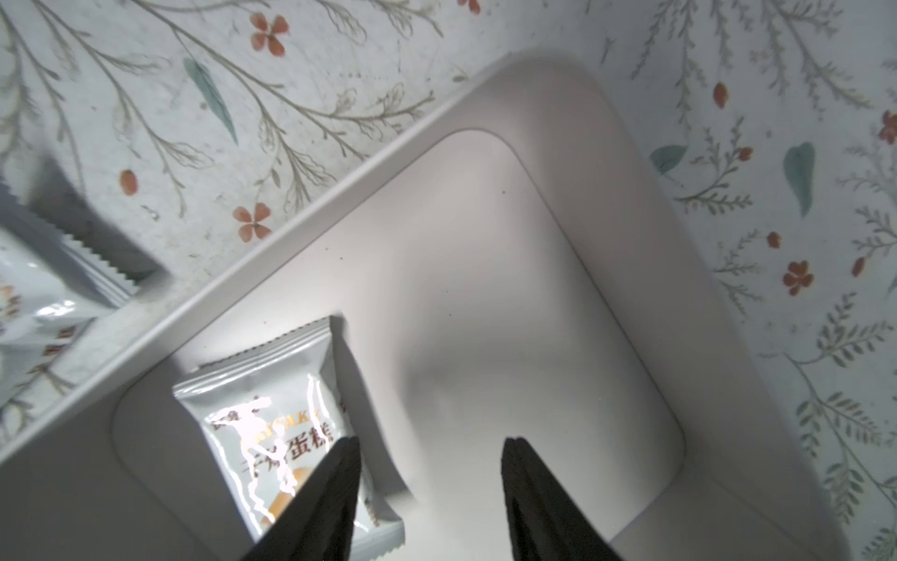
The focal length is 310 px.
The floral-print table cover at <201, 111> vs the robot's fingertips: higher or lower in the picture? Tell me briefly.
The floral-print table cover at <201, 111> is higher in the picture.
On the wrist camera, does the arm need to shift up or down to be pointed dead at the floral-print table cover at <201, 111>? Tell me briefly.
Looks like up.
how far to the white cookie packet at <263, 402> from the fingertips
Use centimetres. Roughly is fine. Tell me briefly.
6 centimeters in a straight line.
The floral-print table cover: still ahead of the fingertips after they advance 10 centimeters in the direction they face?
no
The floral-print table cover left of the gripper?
yes
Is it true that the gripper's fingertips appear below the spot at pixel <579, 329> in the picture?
Yes.
